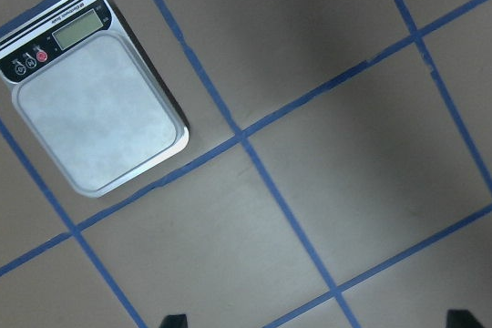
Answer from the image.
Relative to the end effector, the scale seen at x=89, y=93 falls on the left.
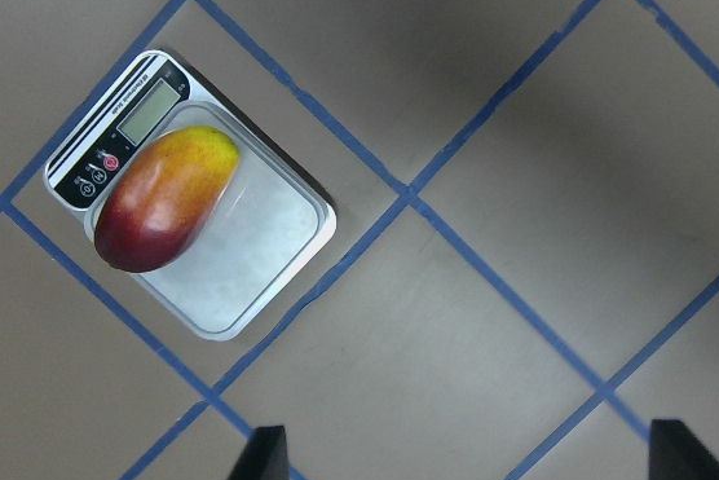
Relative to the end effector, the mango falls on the left.
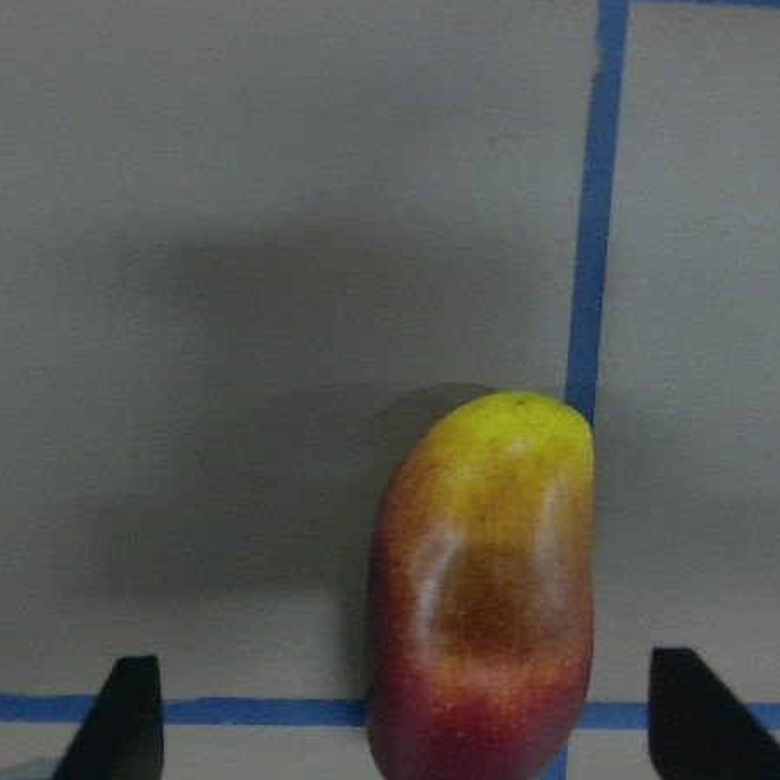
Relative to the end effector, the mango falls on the right.
